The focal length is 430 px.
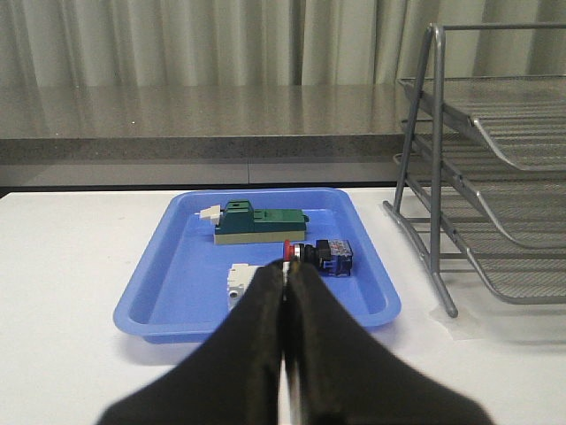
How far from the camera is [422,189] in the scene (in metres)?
0.543

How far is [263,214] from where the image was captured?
576 mm

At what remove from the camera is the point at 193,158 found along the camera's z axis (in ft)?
2.425

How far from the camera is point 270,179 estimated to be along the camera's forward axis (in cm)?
76.0

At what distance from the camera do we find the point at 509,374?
36.0cm

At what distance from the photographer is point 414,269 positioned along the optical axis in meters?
0.510

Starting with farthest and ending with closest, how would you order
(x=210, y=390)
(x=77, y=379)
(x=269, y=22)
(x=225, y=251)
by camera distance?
(x=269, y=22), (x=225, y=251), (x=77, y=379), (x=210, y=390)

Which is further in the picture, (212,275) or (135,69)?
(135,69)

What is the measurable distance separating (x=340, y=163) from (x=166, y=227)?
12.85 inches

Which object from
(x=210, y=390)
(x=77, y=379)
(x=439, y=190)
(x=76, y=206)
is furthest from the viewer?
(x=76, y=206)

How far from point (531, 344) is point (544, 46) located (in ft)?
3.715

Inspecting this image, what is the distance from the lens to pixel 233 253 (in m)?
0.543

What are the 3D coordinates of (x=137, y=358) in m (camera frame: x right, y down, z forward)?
(-0.129, 0.145, 0.384)

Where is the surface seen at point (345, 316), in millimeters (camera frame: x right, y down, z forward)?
(13, 25, 89)

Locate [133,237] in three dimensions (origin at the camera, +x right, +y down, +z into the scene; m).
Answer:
(-0.205, 0.061, 0.593)

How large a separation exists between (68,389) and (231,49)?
103.8 cm

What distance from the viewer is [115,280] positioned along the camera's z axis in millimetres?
497

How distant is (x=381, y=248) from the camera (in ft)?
1.832

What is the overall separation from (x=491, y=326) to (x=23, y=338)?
44.0 cm

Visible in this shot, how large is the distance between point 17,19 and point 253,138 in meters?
0.914

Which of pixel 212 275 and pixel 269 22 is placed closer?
pixel 212 275

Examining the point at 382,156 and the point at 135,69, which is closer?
the point at 382,156

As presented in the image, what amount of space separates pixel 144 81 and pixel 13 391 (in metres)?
1.035
